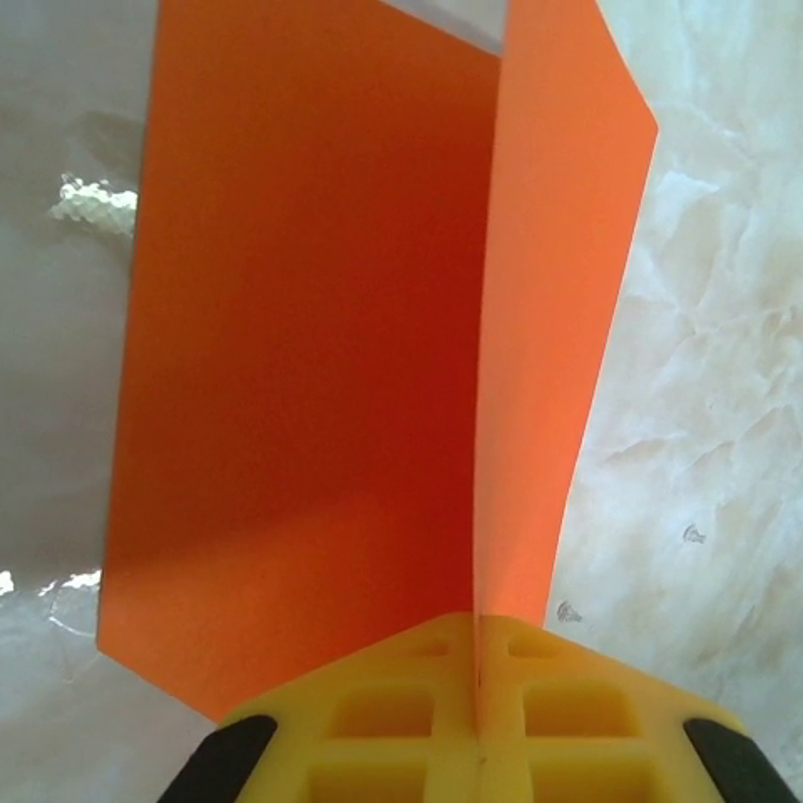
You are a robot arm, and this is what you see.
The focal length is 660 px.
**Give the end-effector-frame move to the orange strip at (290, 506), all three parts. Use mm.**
From the current fingertip position, the orange strip at (290, 506) is reached by moving 32 millimeters left, 9 millimeters up and 23 millimeters forward.

